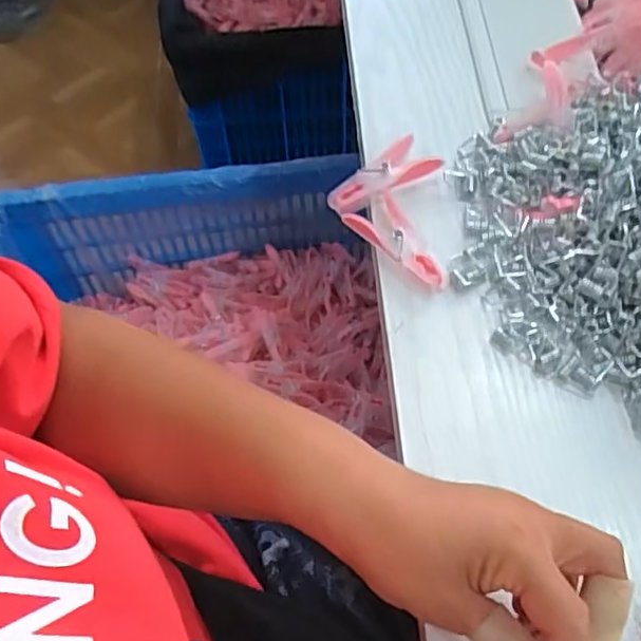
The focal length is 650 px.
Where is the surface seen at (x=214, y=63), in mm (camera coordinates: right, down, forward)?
(-169, -407, 1170)

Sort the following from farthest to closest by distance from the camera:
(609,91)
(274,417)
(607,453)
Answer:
(609,91) → (607,453) → (274,417)

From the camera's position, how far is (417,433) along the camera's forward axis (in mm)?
365

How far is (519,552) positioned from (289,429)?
0.117m

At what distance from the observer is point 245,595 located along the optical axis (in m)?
0.376

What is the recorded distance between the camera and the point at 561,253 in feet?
1.321

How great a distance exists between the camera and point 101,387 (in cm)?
31.8

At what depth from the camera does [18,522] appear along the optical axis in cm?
21.0

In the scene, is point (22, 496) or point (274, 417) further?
point (274, 417)

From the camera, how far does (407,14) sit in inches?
23.02

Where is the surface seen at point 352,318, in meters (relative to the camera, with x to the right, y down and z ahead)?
(0.047, 0.006, 0.916)

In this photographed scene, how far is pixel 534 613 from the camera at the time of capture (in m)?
0.232

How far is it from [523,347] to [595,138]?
15.9cm

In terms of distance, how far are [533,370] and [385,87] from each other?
264 mm

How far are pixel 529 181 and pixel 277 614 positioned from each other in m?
0.325

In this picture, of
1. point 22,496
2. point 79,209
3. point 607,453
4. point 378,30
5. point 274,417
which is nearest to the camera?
point 22,496

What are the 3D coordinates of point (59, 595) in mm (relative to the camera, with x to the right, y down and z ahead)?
(-89, 95, 212)

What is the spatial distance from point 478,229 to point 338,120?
858mm

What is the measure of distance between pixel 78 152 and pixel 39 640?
161.8cm

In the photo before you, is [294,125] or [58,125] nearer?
[294,125]

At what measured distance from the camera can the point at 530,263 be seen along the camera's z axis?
41.2 cm

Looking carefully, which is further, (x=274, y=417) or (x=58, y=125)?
(x=58, y=125)

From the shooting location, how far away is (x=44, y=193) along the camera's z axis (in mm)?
943
